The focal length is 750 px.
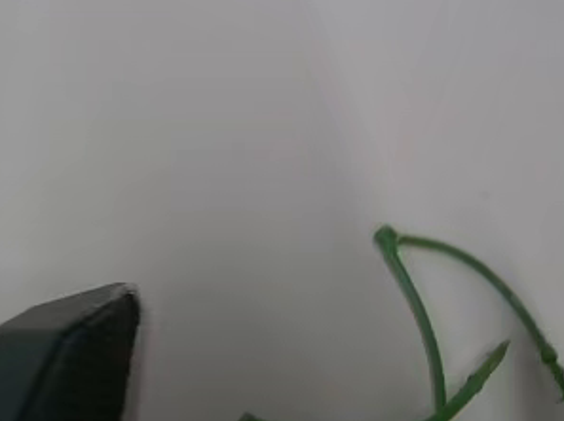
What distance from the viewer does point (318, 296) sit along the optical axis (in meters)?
0.118

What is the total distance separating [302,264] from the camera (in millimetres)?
120

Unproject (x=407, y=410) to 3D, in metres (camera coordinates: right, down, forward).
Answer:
(0.019, 0.030, 0.111)

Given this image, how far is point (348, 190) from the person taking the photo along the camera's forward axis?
13.1 centimetres

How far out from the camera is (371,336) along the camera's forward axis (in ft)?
0.382

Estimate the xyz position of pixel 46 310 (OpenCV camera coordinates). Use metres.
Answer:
(-0.027, 0.011, 0.085)

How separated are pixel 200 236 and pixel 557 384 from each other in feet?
0.210

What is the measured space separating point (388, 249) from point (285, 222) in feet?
0.059

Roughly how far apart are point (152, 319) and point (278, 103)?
0.049m

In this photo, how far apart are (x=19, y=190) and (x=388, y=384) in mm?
62

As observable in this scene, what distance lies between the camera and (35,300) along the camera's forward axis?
0.104 m

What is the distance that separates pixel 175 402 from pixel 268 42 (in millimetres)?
72

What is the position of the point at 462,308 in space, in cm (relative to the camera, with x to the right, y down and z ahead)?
(3.0, 1.6, 12.4)

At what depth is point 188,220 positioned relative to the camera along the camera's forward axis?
0.118 m

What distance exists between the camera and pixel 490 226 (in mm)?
133

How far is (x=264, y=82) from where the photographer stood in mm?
138

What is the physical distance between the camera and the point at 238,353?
0.108 m
